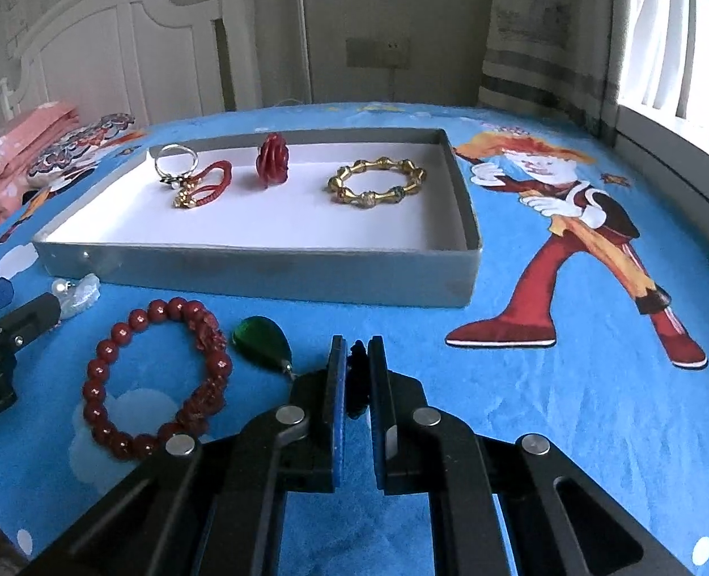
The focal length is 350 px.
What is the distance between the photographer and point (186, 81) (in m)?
0.87

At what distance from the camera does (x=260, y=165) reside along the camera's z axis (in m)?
0.25

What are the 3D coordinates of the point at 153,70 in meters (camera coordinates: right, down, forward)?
(-0.661, -0.696, 0.838)

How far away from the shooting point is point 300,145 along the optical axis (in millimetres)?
282

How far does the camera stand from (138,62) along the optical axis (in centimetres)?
81.5

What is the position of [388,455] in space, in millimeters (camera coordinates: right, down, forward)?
(7, 35, 67)

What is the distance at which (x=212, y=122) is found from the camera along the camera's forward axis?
0.46m

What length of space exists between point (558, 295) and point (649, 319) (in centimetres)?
5.9

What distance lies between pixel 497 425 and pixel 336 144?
0.810 ft

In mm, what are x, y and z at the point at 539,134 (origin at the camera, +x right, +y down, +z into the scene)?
(236, -191, 370)

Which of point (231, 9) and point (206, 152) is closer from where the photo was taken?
point (206, 152)

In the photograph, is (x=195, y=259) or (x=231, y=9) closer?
(x=195, y=259)

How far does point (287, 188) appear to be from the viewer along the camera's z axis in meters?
0.26

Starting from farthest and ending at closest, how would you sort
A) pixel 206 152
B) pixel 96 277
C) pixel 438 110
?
1. pixel 438 110
2. pixel 206 152
3. pixel 96 277

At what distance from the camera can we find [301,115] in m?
0.44

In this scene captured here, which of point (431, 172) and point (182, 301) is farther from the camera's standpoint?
point (431, 172)

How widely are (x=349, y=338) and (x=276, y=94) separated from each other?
3.178 ft

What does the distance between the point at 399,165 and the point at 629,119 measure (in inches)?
12.88

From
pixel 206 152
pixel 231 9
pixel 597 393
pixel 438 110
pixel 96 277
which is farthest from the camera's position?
pixel 231 9

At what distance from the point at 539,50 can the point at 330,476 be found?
720 mm

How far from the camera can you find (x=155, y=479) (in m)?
0.05

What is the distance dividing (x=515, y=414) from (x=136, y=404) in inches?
6.01

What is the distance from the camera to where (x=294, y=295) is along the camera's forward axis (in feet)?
0.54
